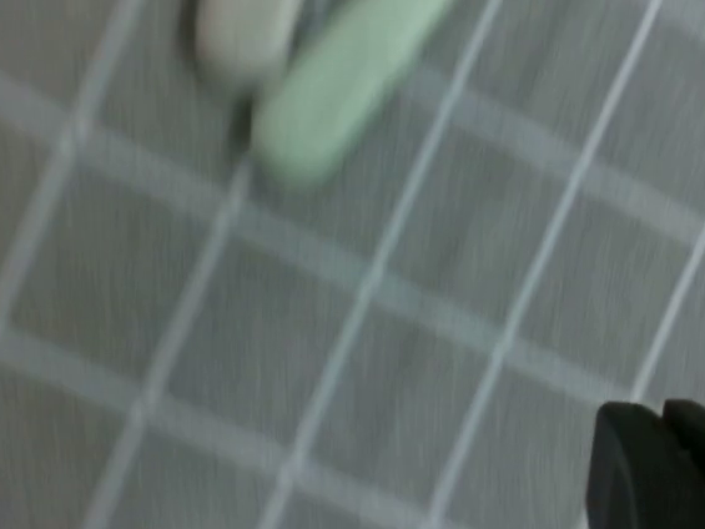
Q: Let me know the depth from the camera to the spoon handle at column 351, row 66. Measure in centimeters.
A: about 19.4 cm
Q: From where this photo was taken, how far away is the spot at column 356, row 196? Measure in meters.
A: about 0.201 m
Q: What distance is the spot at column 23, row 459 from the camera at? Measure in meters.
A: about 0.189 m
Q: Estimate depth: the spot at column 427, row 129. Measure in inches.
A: about 8.0 in
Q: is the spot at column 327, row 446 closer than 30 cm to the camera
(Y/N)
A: Y
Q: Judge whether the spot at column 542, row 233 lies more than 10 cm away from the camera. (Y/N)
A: Y
